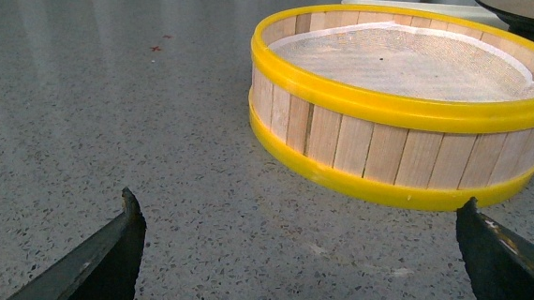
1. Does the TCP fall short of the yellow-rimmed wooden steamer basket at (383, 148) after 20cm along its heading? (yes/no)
No
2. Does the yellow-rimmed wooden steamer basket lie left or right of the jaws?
The lateral correction needed for the yellow-rimmed wooden steamer basket is to the right.
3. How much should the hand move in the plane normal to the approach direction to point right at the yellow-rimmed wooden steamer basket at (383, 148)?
The alignment correction needed for the yellow-rimmed wooden steamer basket at (383, 148) in the end effector's frame is 5.6cm to the right and 3.5cm down.
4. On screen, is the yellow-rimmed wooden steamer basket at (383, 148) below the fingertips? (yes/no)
No.
